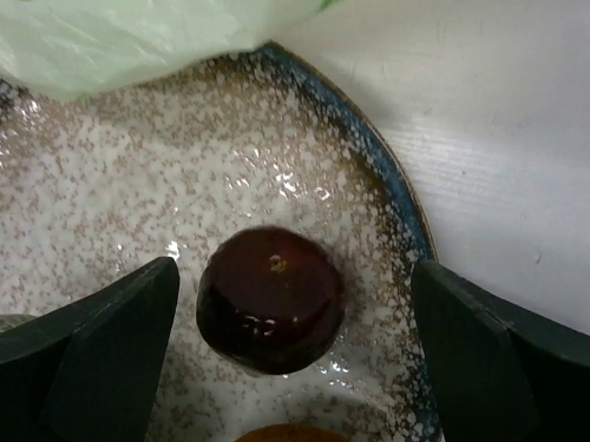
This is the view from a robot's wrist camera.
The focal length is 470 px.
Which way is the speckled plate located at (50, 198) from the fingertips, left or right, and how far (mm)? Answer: Left 122 mm
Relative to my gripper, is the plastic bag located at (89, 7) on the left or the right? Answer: Left
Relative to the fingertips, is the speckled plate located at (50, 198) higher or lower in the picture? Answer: Higher
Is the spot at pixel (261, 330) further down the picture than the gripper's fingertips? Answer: Yes
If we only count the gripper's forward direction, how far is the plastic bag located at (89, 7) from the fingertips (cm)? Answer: ~6.3 cm
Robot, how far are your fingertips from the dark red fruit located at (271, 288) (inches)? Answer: ~0.5 in
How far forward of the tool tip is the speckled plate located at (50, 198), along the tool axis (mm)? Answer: ~71 mm
